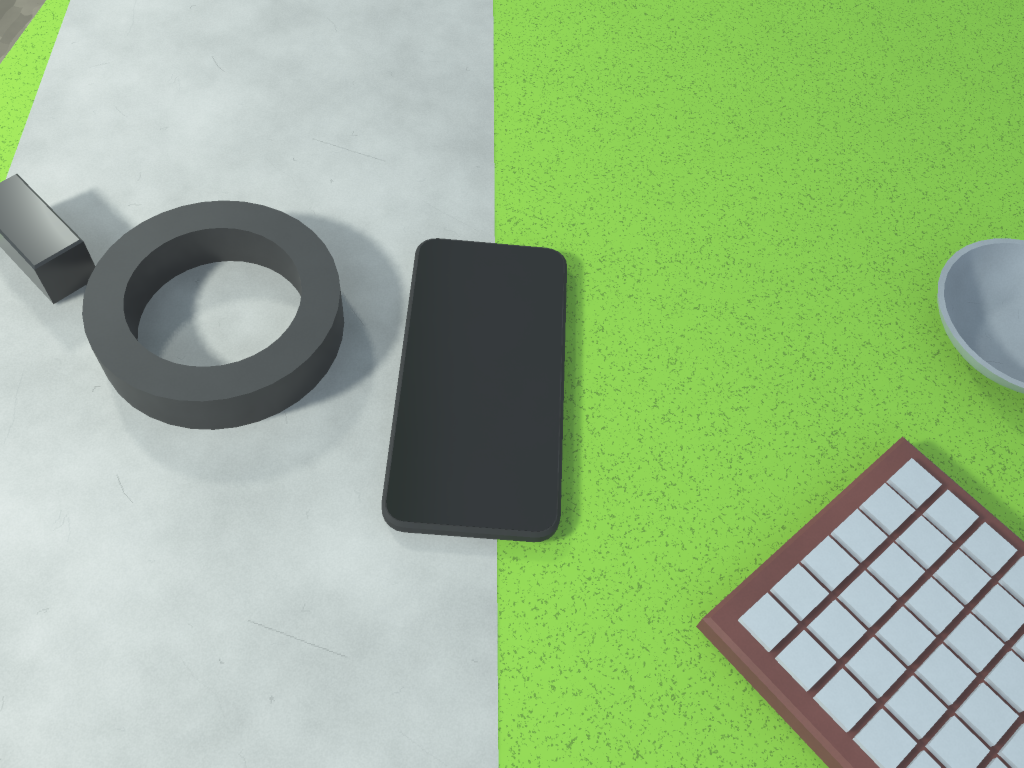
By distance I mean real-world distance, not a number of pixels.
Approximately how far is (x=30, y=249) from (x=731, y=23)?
16.36 inches

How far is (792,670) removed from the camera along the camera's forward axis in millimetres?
356

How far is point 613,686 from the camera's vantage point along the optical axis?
36.4 cm

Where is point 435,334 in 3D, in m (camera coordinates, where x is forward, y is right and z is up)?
(0.434, -0.035, 0.023)

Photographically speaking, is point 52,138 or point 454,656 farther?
point 52,138

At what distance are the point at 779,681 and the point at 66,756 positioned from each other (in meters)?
0.260

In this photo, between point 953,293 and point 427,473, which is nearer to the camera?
point 427,473

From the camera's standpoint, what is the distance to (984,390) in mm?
451

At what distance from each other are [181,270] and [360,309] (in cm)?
8.7

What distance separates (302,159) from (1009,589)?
1.263ft

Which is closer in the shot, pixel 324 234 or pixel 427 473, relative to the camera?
pixel 427 473

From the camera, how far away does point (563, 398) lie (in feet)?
1.387

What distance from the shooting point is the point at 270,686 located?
13.97 inches

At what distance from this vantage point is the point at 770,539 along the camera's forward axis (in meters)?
0.402

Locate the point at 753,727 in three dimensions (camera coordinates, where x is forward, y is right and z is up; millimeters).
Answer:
(360, 91, -130)

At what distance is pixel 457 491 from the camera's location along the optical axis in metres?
0.393

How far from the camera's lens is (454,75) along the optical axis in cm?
53.9
